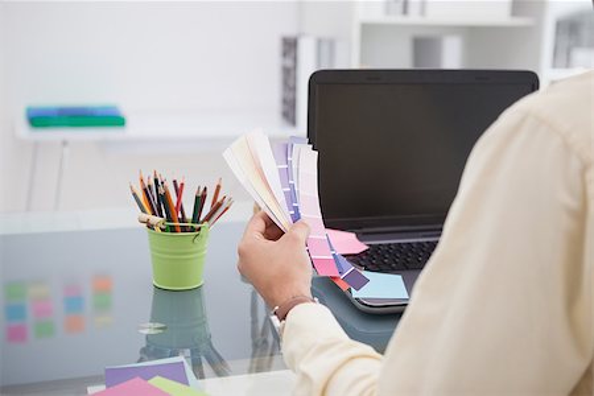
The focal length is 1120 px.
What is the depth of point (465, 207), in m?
1.058
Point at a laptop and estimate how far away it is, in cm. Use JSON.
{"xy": [400, 155], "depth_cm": 181.0}
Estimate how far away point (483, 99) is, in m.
1.848
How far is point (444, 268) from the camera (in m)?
1.070
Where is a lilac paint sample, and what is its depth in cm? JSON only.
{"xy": [293, 176], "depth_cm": 153.6}
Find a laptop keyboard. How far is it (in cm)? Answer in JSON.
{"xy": [395, 256], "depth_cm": 170.5}
